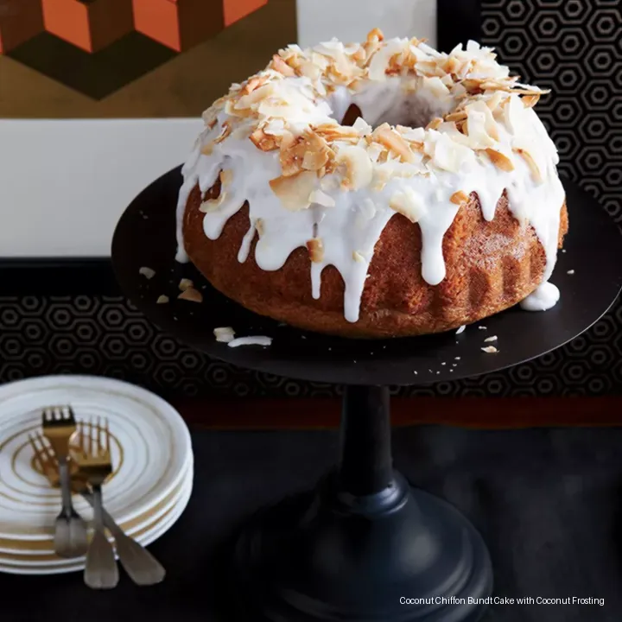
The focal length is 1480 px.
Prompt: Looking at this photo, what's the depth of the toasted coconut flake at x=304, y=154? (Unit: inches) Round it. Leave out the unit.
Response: 36

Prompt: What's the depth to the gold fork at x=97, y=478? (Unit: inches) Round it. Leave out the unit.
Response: 44

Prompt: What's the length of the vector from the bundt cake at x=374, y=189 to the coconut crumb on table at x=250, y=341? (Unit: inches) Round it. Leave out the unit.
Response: 5

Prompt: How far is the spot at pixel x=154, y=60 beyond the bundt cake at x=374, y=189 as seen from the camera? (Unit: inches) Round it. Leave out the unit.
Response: 11

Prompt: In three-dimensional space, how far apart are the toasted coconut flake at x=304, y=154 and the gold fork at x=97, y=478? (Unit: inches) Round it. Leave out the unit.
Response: 13

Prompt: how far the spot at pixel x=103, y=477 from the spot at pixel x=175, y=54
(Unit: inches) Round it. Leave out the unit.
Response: 13

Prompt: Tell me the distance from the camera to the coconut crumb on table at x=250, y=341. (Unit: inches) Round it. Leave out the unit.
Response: 36

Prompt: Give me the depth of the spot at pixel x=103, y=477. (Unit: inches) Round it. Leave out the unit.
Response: 44

